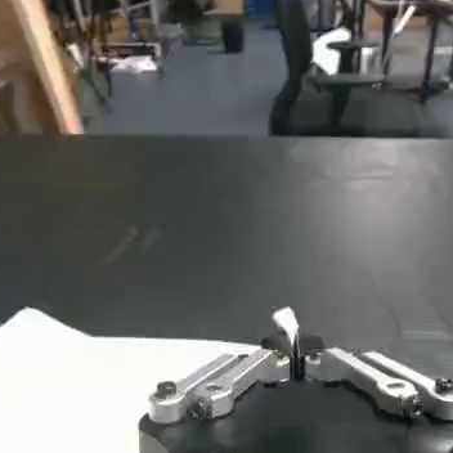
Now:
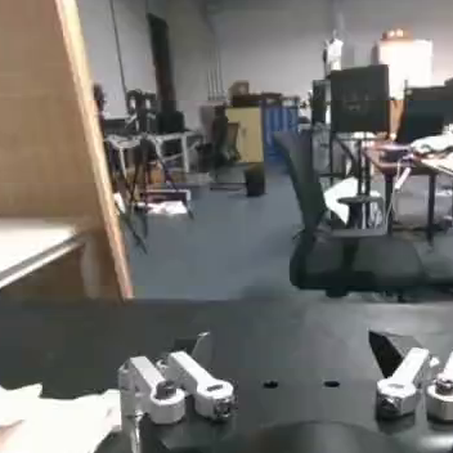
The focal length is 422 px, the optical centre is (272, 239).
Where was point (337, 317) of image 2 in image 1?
[331, 152]
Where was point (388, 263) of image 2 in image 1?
[381, 118]
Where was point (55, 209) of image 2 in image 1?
out of view
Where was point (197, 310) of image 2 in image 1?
[136, 146]
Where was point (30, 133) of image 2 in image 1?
out of view
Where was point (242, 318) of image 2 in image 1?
[198, 155]
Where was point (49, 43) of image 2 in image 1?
out of view
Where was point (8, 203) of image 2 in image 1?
out of view
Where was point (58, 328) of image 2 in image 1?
out of view
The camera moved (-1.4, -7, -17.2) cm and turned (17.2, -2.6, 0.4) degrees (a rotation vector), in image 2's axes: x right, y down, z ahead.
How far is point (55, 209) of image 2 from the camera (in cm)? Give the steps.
Same point in image 1: out of view, so can't triangulate
Estimated depth ≈ 153.1 cm
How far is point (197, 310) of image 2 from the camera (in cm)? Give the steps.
Same point in image 1: (136, 146)
Lens distortion: small
Without the rotation = (136, 146) rotated by (-17.2, 2.6, -0.4) degrees = (159, 275)
Parallax in x = 159 - 197 = -38 px
Pixels from centre = 159 - 272 = -113 px
Depth = (focal length · move right - pixels from centre · move ahead) / parallax = (422 · (-1.4) - (-113) · (-17.2)) / (-38) = (-590.8 - 1943.6) / (-38) = -2534.4 / (-38) = 66.7 cm
